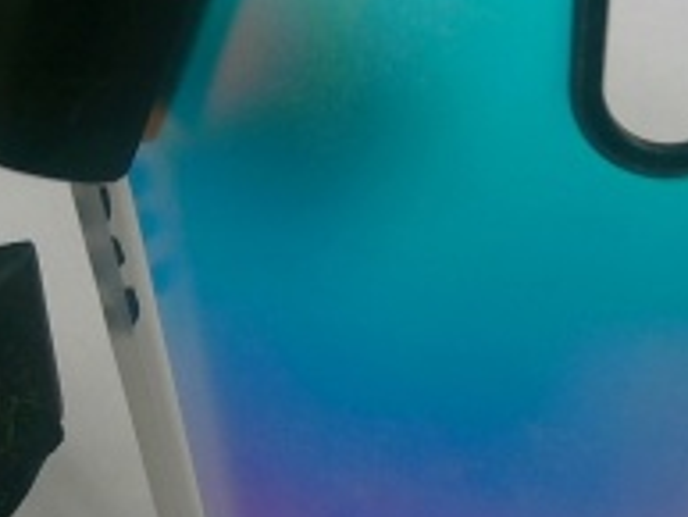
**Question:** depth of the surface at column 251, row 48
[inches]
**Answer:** 3.4 inches.

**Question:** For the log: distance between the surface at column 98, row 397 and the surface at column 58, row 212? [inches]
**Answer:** 3.8 inches.

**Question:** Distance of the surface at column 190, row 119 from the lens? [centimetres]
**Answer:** 8.5 centimetres.

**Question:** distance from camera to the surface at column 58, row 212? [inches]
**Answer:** 12.6 inches.

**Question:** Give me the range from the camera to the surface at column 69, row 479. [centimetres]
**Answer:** 23.9 centimetres.

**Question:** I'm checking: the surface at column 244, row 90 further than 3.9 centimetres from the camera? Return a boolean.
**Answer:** True

